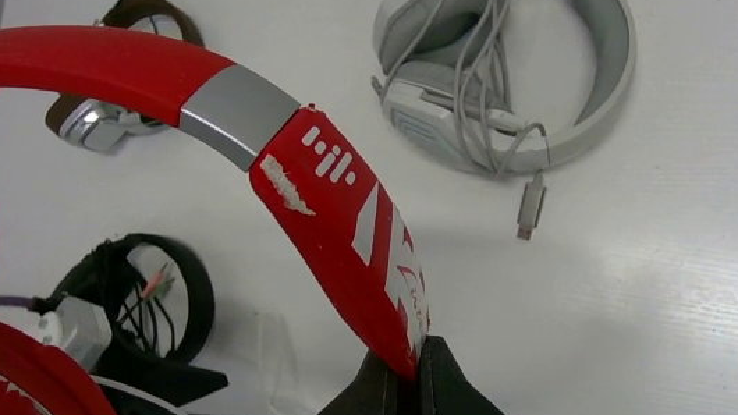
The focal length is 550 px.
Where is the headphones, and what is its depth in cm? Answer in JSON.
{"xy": [443, 94], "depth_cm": 40.9}
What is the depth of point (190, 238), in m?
0.61
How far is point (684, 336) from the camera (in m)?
0.42
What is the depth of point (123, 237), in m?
0.65
